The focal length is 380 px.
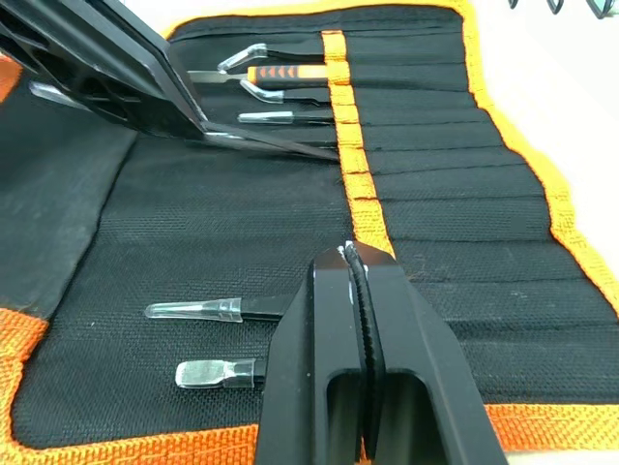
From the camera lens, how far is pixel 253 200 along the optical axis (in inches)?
5.11

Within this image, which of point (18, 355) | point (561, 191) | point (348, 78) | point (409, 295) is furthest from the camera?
point (348, 78)

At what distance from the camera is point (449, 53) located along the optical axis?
0.196 m

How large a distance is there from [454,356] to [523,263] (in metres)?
0.064

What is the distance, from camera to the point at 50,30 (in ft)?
0.338

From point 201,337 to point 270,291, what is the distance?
2.2 centimetres

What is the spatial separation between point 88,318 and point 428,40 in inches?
8.09

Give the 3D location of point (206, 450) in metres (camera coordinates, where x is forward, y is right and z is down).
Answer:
(0.082, -0.022, 0.047)

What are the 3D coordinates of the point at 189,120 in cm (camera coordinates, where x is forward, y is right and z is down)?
(13.0, -4.1, -3.8)

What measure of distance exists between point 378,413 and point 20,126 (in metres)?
0.157

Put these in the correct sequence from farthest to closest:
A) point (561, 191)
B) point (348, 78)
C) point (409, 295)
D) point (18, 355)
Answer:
1. point (348, 78)
2. point (561, 191)
3. point (18, 355)
4. point (409, 295)

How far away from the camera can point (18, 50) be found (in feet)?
0.368

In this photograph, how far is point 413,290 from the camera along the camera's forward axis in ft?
0.239

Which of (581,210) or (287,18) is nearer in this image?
(581,210)

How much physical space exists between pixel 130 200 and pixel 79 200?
0.016 meters

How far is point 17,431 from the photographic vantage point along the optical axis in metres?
0.085

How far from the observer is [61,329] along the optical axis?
0.100 meters

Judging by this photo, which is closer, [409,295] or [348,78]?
[409,295]

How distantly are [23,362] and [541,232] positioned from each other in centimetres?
14.8

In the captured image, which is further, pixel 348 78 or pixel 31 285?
pixel 348 78

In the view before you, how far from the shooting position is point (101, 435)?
85mm

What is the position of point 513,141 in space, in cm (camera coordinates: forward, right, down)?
(14.6, 7.8, -3.4)

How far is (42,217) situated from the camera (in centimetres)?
12.1
